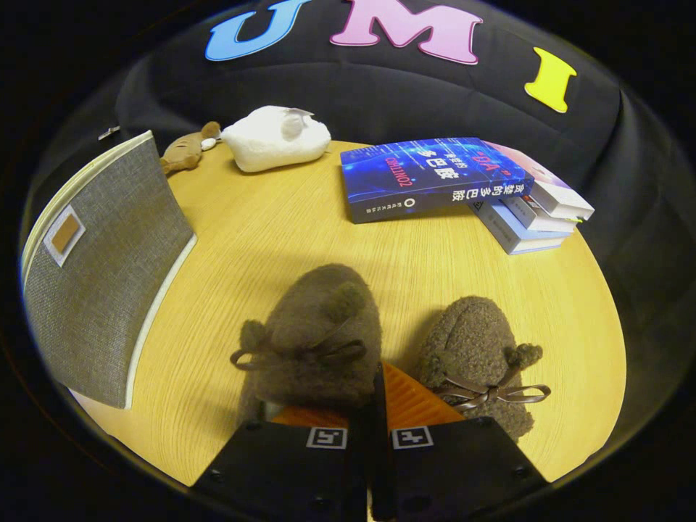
The spot at pixel [191, 373] or the spot at pixel [199, 209], which one's closer? The spot at pixel [191, 373], it seems.
The spot at pixel [420, 393] is how far from the camera, in centimeters? No need to be exact. Depth: 9 cm.
Find the distance between the spot at pixel [397, 286] and the spot at pixel [199, 209]. Measure in centimeters. No need to be exact. roughly 32 cm
What is the Euclidean distance between the spot at pixel [420, 393] and the spot at pixel [236, 274], in centimeters? No need to be exact. Around 22 cm.
How far is the spot at pixel [191, 373] from the spot at pixel [513, 283], in centimeters? No need to be exact. Roughly 36 cm.
